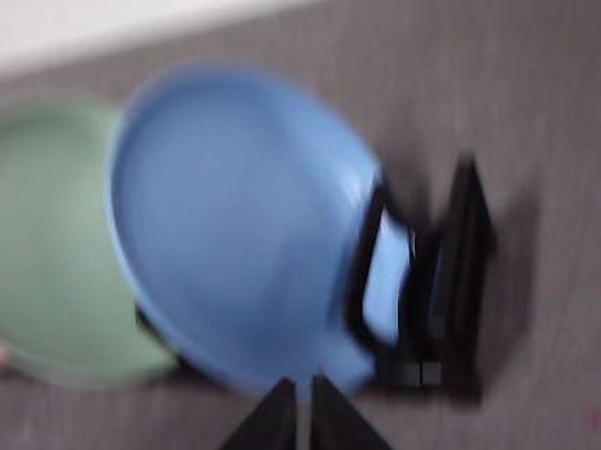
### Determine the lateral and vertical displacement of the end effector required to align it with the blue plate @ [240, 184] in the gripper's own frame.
Left: 3.7 cm / down: 3.2 cm.

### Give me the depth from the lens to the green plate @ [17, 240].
40.1 cm.

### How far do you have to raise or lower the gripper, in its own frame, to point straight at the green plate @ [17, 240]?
Down: 7.0 cm.

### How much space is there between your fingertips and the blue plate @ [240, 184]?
27.1 cm.

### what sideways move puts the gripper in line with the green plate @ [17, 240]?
Left: 17.8 cm.

